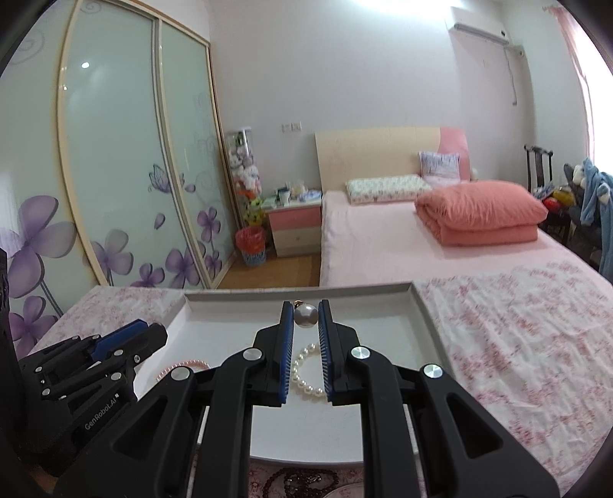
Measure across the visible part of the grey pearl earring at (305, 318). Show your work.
True size ≈ 1.3 cm
Endpoints: (305, 328), (306, 303)
Size in pixels = √((306 - 305)² + (328 - 303)²) = 25 px
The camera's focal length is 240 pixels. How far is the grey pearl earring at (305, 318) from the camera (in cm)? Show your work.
Depth = focal length · true size / size in pixels = 240 · 1.3 / 25 = 12.5 cm
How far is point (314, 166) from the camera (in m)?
2.06
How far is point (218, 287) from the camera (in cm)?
176.8
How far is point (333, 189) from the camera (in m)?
2.05
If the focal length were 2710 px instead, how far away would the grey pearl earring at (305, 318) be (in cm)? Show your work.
Depth = focal length · true size / size in pixels = 2710 · 1.3 / 25 = 140.9 cm
